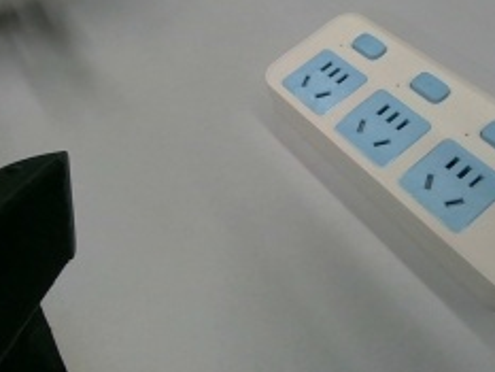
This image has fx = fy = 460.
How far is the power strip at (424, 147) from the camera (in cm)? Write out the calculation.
Physical size ≈ 7.4 cm
Edges: (384, 210), (466, 83)
Apparent size = √((466 − 384)² + (210 − 83)²) = 151 px
Depth = focal length × physical size ÷ apparent size = 460 × 7.4 ÷ 151 = 22.5 cm
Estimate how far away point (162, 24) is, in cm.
35.4
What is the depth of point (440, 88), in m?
0.225
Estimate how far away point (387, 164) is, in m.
0.213
